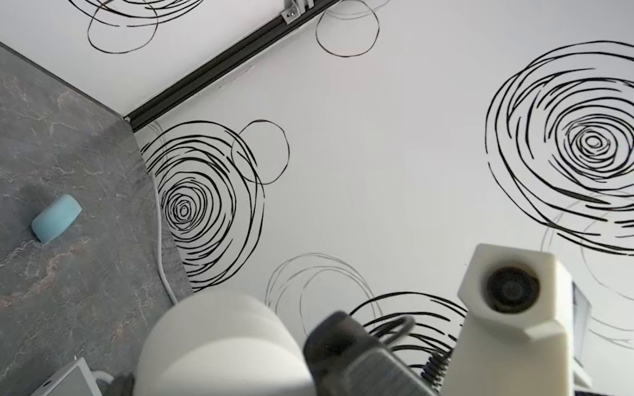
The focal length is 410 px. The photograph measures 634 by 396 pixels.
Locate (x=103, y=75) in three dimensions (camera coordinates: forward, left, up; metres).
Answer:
(0.653, 0.377, 0.202)

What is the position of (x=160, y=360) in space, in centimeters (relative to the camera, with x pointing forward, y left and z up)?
(8.3, 3.2, -3.1)

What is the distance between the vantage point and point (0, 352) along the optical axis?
289 millimetres

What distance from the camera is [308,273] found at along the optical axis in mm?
753

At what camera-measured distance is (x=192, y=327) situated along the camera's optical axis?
0.09 meters

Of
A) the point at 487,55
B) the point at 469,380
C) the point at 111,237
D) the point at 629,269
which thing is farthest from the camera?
the point at 487,55

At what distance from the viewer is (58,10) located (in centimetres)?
49.9

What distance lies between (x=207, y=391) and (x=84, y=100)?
2.178ft

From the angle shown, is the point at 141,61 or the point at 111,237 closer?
the point at 111,237

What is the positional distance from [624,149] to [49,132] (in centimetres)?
84.0

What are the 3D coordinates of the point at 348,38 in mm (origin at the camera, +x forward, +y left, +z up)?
(805, -57, 291)

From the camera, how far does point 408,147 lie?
2.518 feet

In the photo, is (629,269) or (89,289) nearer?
(89,289)

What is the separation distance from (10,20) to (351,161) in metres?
0.58

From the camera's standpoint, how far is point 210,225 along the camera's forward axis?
30.71 inches

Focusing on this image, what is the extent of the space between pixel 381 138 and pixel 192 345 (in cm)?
71.6

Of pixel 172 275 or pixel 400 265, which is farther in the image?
pixel 400 265

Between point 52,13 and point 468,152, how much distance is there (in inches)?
27.03

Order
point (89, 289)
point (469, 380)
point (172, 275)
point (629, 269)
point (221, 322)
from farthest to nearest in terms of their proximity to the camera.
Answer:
point (629, 269) → point (172, 275) → point (89, 289) → point (469, 380) → point (221, 322)

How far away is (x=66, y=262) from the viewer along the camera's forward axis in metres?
0.41

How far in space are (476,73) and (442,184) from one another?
0.635ft

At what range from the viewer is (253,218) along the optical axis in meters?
0.78

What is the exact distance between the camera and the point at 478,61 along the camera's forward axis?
777 millimetres
